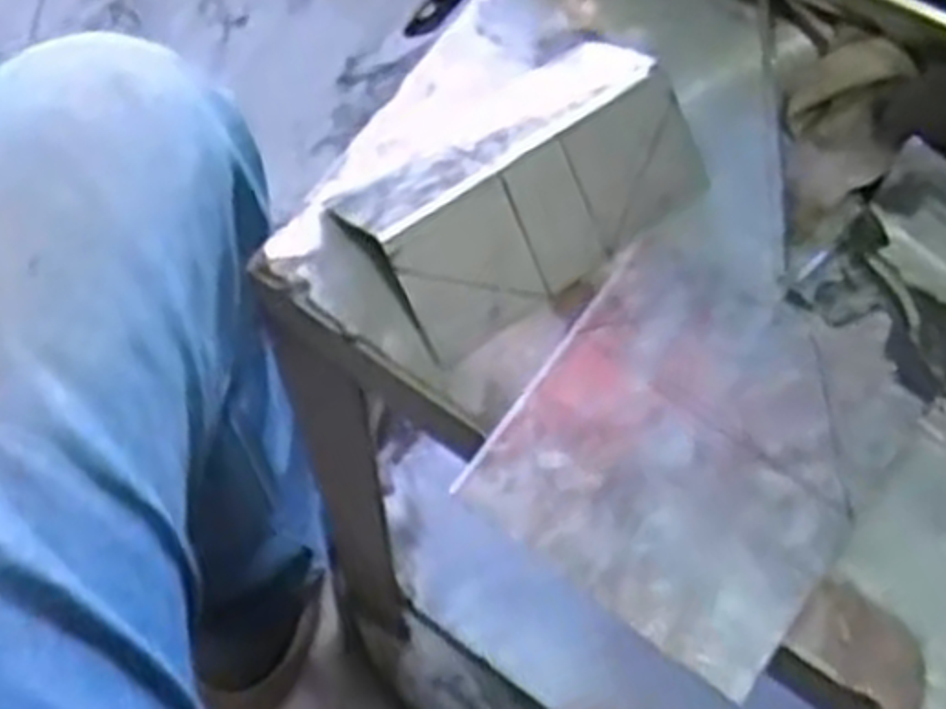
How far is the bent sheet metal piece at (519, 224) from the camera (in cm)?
42.8
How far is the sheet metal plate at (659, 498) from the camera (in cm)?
40.5
